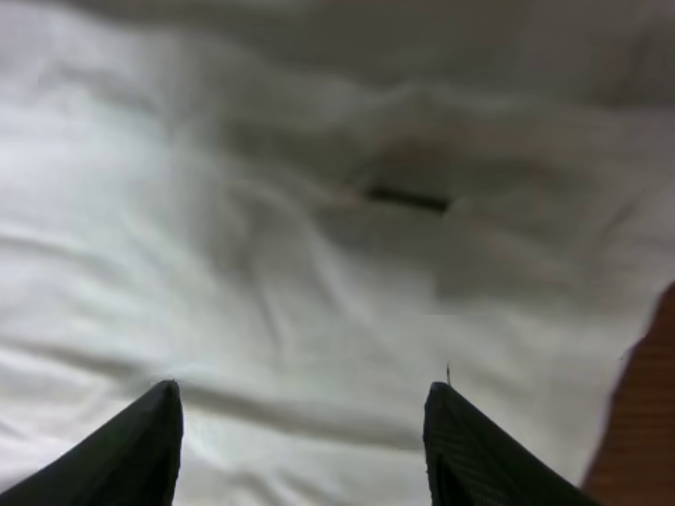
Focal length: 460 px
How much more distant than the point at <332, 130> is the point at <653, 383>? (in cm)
Looks like 4 cm.
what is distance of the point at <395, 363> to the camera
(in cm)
14 cm.
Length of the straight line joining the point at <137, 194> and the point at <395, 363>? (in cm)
Roughly 9 cm in a straight line.
